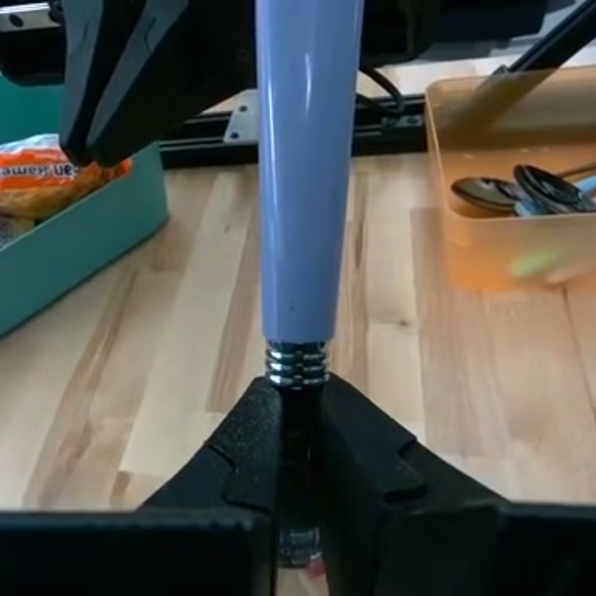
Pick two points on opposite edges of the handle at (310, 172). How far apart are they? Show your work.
Physical size ≈ 1.4 cm
Edges: (260, 172), (348, 172)
Apparent size = 348 - 260 = 88 px
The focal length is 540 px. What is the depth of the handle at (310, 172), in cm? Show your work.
Depth = focal length × physical size / apparent size = 540 × 1.4 / 88 = 8.6 cm
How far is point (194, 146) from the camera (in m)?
0.528
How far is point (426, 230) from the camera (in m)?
0.415
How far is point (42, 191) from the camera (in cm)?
37.6
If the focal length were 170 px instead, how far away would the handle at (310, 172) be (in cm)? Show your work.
Depth = focal length × physical size / apparent size = 170 × 1.4 / 88 = 2.7 cm
